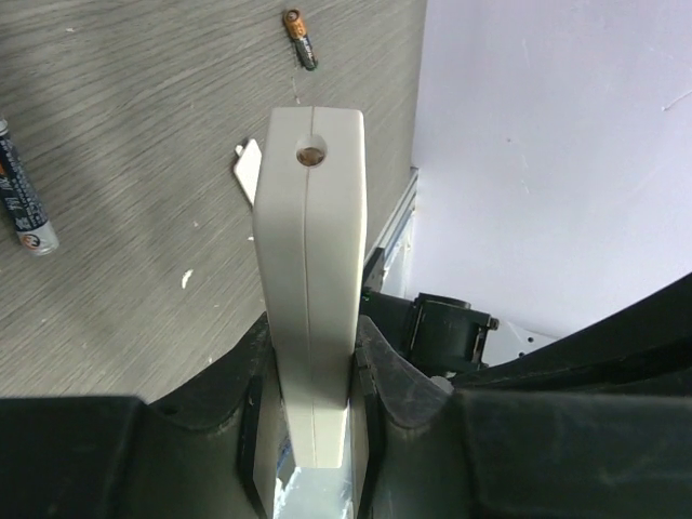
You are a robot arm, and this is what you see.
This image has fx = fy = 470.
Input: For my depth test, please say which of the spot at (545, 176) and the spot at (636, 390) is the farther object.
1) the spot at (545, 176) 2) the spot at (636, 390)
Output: 1) the spot at (545, 176)
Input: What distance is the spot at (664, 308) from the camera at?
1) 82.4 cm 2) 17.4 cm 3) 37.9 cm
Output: 2) 17.4 cm
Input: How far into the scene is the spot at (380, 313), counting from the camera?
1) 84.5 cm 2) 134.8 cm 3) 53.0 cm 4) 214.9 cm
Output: 3) 53.0 cm
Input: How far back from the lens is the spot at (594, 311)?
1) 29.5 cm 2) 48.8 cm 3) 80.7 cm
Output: 3) 80.7 cm
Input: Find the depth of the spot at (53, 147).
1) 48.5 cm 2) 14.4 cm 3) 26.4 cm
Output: 2) 14.4 cm
